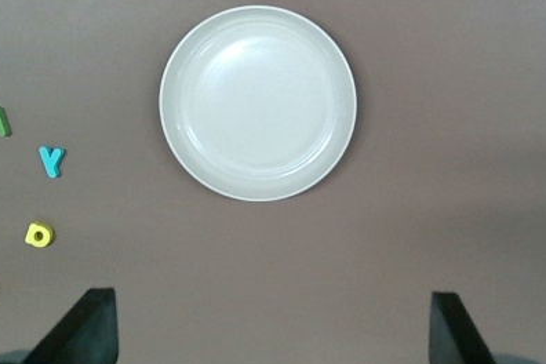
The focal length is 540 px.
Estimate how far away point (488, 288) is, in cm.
58.5
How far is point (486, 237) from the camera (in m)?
0.58
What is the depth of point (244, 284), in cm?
58.9
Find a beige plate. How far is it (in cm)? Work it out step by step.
Location: (258, 101)
Edges: (159, 104), (357, 104)
Span in pixels = 357 − 159 = 198 px
Physical span ≈ 20.1 cm
Distance from the camera = focal length × physical span ÷ span in pixels = 540 × 20.1 ÷ 198 = 54.8 cm
